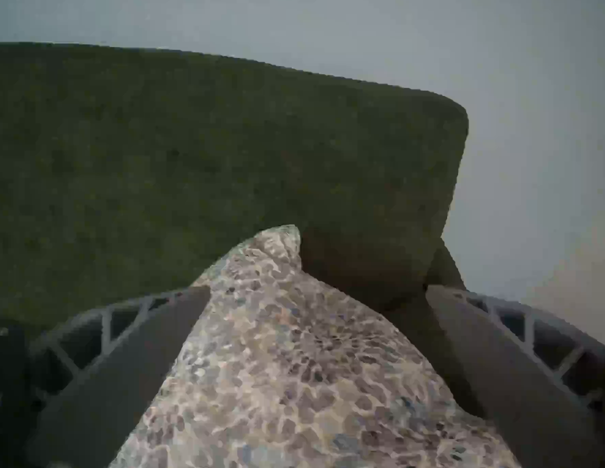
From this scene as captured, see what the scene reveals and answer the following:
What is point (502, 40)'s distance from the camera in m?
0.65

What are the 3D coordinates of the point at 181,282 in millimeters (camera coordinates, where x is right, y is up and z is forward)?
(-172, -71, 477)

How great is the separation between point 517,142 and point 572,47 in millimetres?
288

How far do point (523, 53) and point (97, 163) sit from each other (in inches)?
35.26

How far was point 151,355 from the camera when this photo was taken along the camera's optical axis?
88 mm

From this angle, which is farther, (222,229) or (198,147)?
(222,229)

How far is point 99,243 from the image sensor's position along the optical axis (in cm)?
44.0

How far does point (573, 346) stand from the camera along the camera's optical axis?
64 mm

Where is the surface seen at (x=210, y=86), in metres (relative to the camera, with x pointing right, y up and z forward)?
(-0.118, 0.186, 0.402)

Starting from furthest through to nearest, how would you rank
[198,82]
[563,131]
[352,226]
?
[563,131] → [352,226] → [198,82]

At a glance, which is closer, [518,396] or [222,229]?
[518,396]

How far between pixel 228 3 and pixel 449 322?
2.392 ft

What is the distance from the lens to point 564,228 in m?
1.11

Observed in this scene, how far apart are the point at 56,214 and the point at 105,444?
456mm

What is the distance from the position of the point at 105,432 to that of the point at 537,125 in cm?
106.6

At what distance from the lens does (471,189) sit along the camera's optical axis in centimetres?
96.8

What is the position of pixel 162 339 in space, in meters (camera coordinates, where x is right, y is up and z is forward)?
(-0.039, -0.030, 0.093)

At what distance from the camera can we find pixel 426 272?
0.55 metres

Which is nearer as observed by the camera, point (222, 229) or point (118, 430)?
point (118, 430)

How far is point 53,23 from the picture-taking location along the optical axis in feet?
1.95

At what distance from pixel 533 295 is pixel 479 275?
34.2cm

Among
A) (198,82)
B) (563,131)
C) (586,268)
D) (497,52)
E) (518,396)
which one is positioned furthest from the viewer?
(586,268)

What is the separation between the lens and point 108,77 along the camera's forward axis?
1.270 feet
